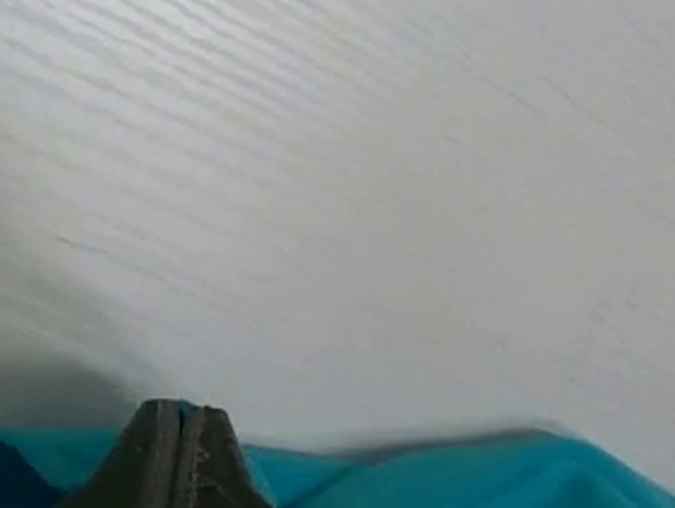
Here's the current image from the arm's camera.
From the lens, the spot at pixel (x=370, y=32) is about 18.1 cm away.
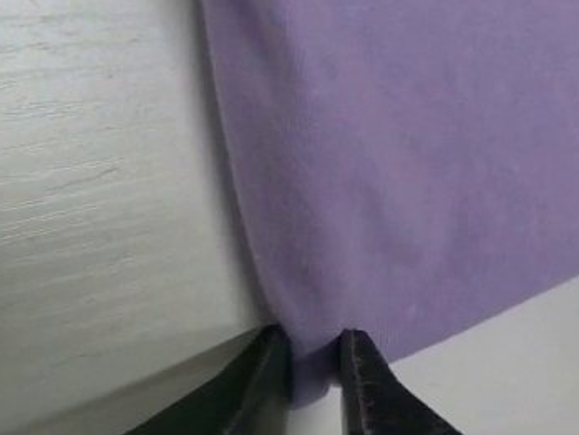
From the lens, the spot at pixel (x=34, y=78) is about 11.4 cm away.
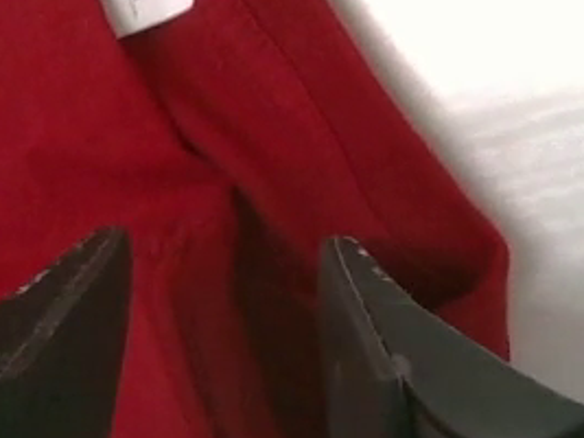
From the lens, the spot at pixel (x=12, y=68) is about 18.6 cm away.
